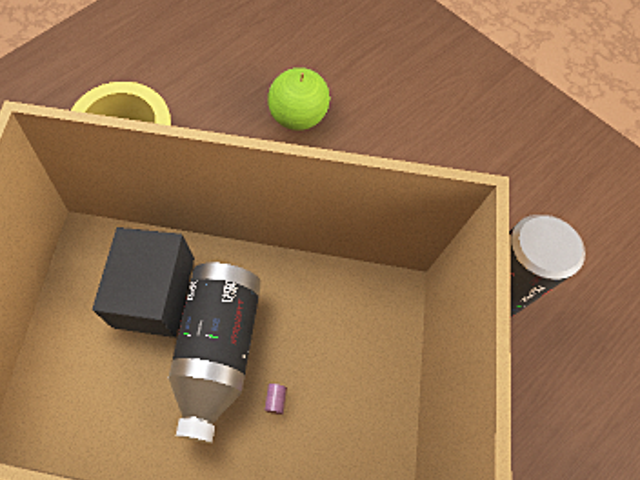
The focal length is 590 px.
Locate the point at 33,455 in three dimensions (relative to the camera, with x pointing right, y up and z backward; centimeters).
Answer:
(-24.4, -18.5, -46.9)

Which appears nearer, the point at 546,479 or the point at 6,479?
the point at 6,479

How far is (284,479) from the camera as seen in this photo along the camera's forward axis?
1.619ft

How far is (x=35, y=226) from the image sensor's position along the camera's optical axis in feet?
1.62

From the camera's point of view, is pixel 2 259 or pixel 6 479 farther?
pixel 2 259

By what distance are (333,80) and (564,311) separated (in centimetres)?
33.7

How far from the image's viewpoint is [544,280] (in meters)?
0.47

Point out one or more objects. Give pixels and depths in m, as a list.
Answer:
- box [144,282]: 0.488 m
- bottle [213,346]: 0.468 m

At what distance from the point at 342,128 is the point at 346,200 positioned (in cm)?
19.3

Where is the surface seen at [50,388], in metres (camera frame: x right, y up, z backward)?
(-0.241, -0.133, -0.494)

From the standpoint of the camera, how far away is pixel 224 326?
477 millimetres

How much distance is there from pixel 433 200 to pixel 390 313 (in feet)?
0.47

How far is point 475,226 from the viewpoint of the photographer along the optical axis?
0.47 m

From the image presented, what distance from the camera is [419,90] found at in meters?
0.69

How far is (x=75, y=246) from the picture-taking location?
552 mm

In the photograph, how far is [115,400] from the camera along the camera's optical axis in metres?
0.50

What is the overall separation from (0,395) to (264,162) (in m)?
0.31
